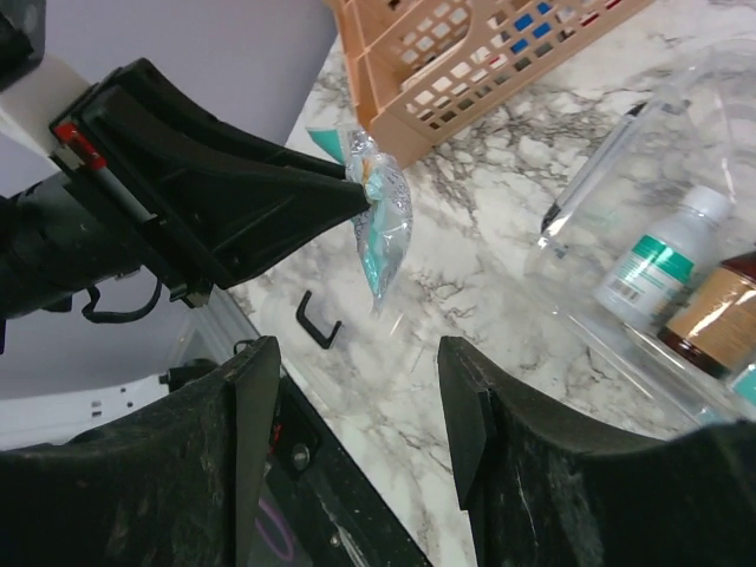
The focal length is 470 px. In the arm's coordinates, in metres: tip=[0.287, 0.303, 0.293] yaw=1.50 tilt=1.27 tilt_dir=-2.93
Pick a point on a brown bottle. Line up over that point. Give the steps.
Brown bottle: pixel (718, 310)
Spot straight below the gripper: (608, 385)
Offset right in the picture ~ 0.081 m
Offset up in the picture ~ 0.038 m
Picture right, in the arm's axes = (cos(yaw), sin(yaw)) = (cos(1.50), sin(1.50)) = (0.071, 0.997)
Picture up, in the arm's axes = (-sin(yaw), cos(yaw)) = (-0.997, 0.071)
Move = offset right * picture right + offset up * picture up = 0.081 * (0.071, 0.997) + 0.038 * (-0.997, 0.071) = (-0.032, 0.083) m
New position = tip + move = (0.287, 0.303) + (-0.032, 0.083) = (0.255, 0.386) m
Distance to move = sqrt((-0.032)**2 + 0.083**2) = 0.089 m
Lined up before moving (within 0.02 m)? 0.089 >= 0.02, so no
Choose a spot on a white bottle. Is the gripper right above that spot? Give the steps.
White bottle: pixel (662, 254)
Spot straight below the gripper: (608, 385)
Offset right in the picture ~ 0.058 m
Offset up in the picture ~ 0.078 m
Picture right, in the arm's axes = (cos(yaw), sin(yaw)) = (cos(1.50), sin(1.50)) = (0.071, 0.997)
Picture up, in the arm's axes = (-sin(yaw), cos(yaw)) = (-0.997, 0.071)
Move = offset right * picture right + offset up * picture up = 0.058 * (0.071, 0.997) + 0.078 * (-0.997, 0.071) = (-0.074, 0.063) m
New position = tip + move = (0.287, 0.303) + (-0.074, 0.063) = (0.213, 0.366) m
Distance to move = sqrt((-0.074)**2 + 0.063**2) = 0.097 m
Lined up (within 0.02 m)? 0.097 >= 0.02, so no
